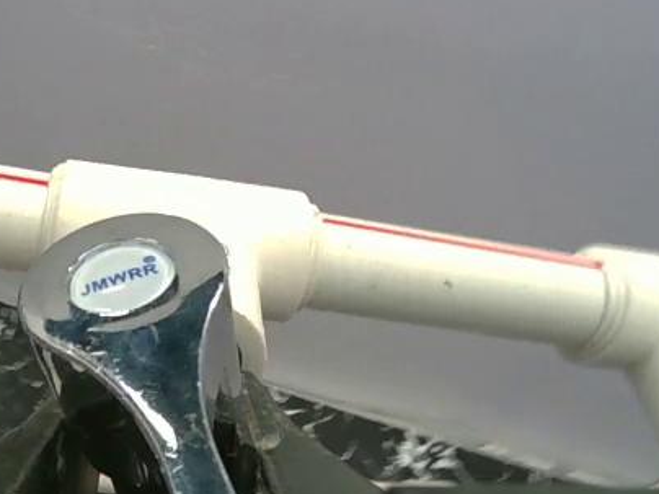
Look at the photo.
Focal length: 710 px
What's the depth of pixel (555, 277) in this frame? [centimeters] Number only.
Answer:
20.3
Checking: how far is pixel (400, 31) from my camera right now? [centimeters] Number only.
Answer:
54.8
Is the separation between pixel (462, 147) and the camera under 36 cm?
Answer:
no
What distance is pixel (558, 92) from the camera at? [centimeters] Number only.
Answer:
56.5
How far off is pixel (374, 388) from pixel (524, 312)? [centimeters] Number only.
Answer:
52.7
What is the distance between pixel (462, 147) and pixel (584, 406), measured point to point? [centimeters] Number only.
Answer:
29.5
